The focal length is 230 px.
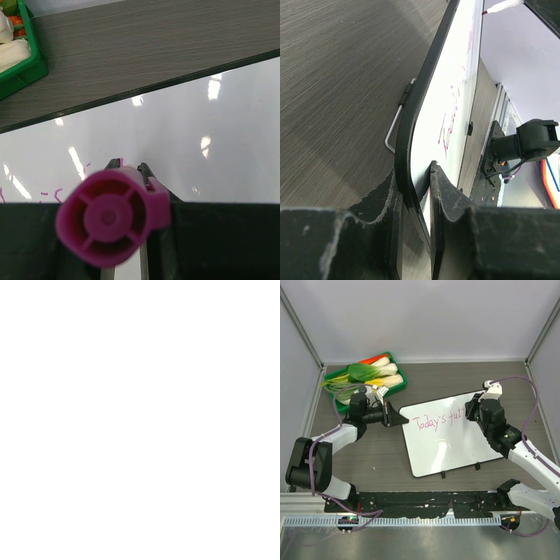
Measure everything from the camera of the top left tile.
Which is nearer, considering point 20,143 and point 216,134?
point 216,134

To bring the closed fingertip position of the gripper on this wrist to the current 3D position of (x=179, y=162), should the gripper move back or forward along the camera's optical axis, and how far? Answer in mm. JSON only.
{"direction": "forward", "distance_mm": 48}

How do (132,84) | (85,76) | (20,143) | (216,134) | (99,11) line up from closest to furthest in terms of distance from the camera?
(216,134) → (20,143) → (132,84) → (85,76) → (99,11)

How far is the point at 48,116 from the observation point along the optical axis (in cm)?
20.5

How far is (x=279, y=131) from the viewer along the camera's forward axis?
0.18m

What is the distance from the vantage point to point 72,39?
0.49 meters

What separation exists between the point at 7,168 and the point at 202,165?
18.9 centimetres

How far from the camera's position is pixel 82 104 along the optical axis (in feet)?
0.65

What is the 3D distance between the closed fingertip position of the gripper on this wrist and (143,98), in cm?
6.7

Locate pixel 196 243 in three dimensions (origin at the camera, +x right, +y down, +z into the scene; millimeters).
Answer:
(8, 14, 32)

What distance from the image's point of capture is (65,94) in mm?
446

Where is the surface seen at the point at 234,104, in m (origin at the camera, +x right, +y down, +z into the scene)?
(0.074, -0.028, 0.181)

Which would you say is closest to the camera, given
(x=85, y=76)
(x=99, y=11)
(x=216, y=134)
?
(x=216, y=134)

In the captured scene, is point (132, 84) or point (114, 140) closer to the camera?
point (114, 140)

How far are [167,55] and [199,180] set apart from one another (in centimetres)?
29.3

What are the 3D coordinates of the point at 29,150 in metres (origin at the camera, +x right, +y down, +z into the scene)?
(-0.106, 0.010, 0.216)

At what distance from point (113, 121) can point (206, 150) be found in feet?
0.27

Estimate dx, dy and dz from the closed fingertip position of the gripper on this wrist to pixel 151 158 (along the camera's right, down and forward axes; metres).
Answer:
(0.017, -0.002, 0.051)

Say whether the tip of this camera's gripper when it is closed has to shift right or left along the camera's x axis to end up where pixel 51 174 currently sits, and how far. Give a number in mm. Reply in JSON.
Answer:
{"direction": "left", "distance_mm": 79}

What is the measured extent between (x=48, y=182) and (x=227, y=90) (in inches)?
7.16

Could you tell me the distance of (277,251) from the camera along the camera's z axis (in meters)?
0.03

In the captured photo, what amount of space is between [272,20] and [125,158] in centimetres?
38.2

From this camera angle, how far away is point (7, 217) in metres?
0.03

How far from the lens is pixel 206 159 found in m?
0.19

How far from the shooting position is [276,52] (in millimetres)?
170

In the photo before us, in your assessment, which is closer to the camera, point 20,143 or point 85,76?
point 20,143

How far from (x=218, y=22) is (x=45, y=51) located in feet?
1.19
